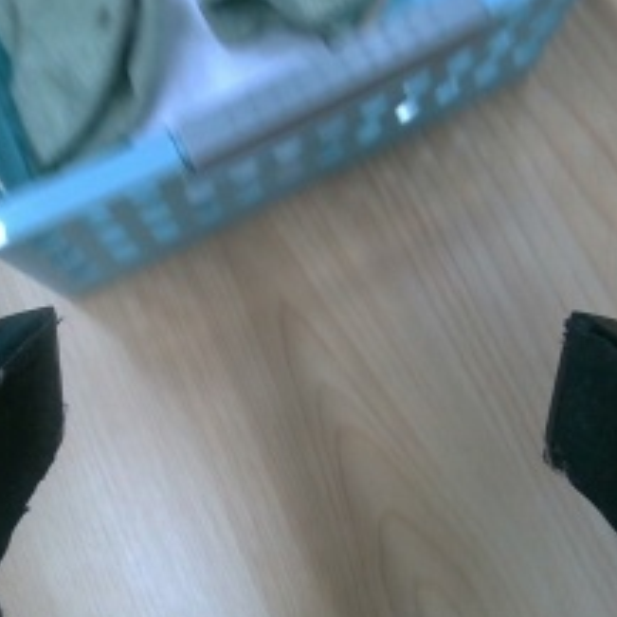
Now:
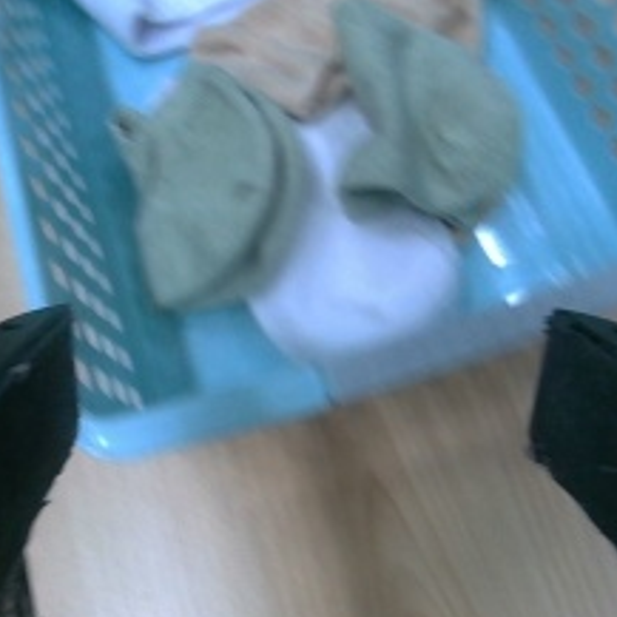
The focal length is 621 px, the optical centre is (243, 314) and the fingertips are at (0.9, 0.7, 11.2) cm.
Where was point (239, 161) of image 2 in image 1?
out of view
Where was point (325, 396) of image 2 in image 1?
[180, 158]
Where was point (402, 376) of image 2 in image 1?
[254, 121]
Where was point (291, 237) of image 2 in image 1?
[161, 62]
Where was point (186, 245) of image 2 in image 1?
[58, 93]
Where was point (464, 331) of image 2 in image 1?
[313, 67]
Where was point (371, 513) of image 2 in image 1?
[286, 336]
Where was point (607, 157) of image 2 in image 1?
out of view
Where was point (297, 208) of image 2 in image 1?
[160, 27]
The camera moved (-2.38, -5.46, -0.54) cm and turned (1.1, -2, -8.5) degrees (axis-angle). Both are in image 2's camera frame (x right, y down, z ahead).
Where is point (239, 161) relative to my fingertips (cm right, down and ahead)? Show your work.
Match in image 1: out of view, so can't triangulate
Estimated depth ≈ 20.5 cm
Right of the camera = (x − centre x) × depth ÷ focal length = (239 − 243) × 20.5 ÷ 621 = -0.1 cm
Down from the camera = (y − centre y) × depth ÷ focal length = (161 − 314) × 20.5 ÷ 621 = -5.1 cm
From the fingertips = (right, down, depth) − fingertips = (-0.1, -5.1, 20.5) − (0.9, 0.7, 11.2) = (-1.0, -5.8, 9.3) cm
Between the fingers? no
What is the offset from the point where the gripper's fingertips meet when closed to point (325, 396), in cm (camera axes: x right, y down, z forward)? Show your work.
Match in image 1: (180, 158)
Lens distortion: small
Without the rotation = (180, 158) rotated by (-1.1, 2, 8.5) degrees = (225, 165)
Shift in y = 165 − 396 = -231 px
Pixels from centre = 165 − 314 = -149 px
Depth = (focal length × move down − pixels from centre × move ahead) ÷ shift = (621 × (-5.46) − (-149) × (-0.54)) ÷ (-231) = (-3390.66 − 80.46) ÷ (-231) = -3471.12 ÷ (-231) = 15.0 cm
Right of the camera = (x − centre x) × depth ÷ focal length = (325 − 243) × 15.0 ÷ 621 = 2.0 cm
Down from the camera = (y − centre y) × depth ÷ focal length = (396 − 314) × 15.0 ÷ 621 = 2.0 cm
From the fingertips = (right, down, depth) − fingertips = (2.0, 2.0, 15.0) − (0.9, 0.7, 11.2) = (1.1, 1.3, 3.8) cm
Between the fingers? no
